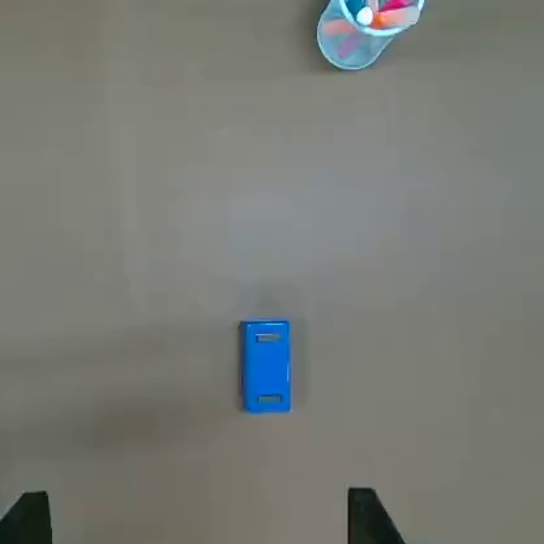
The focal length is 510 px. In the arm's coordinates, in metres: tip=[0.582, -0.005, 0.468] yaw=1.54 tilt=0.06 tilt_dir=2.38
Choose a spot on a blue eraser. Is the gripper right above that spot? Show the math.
Blue eraser: pixel (268, 367)
Spot straight below the gripper: (210, 334)
Offset right in the picture ≈ 0.066 m
Offset up in the picture ≈ -0.037 m
Picture right, in the arm's axes = (cos(yaw), sin(yaw)) = (cos(1.54), sin(1.54)) = (0.031, 1.000)
Picture up, in the arm's axes = (-sin(yaw), cos(yaw)) = (-1.000, 0.031)
Move = offset right × picture right + offset up × picture up = 0.066 × (0.031, 1.000) + (-0.037) × (-1.000, 0.031) = (0.039, 0.065) m
Goal = tip + move = (0.582, -0.005) + (0.039, 0.065) = (0.621, 0.060) m
Length of the move = √(0.039² + 0.065²) = 0.076 m
Lined up (within 0.02 m)? 0.076 ≥ 0.02, so no
